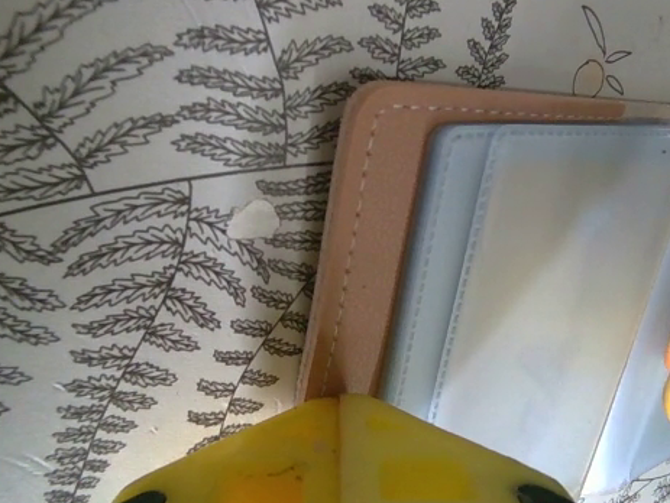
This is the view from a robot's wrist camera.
Q1. I need to know if the bench at (80, 161) is closer than 10 centimetres to the camera. Answer yes or no.
A1. yes

Q2. Next, the distance between the bench at (80, 161) and the point at (423, 41). A rough figure will do.
A2. 5 centimetres

Q3. What depth would a depth sensor at the camera report for the card holder at (362, 246)? A rough figure will do.
A3. 9 centimetres

Q4. Let me know the depth of the point at (222, 77). A rough figure will do.
A4. 7 centimetres

Q5. How far off is the point at (651, 403) from whoever took this picture? A rough figure will do.
A5. 16 centimetres

Q6. The point at (214, 425) is how far from the camera? A rough figure will do.
A6. 9 centimetres

Q7. how far away is the card holder at (362, 246) from the point at (214, 425)
A rough figure will do.
A7. 4 centimetres

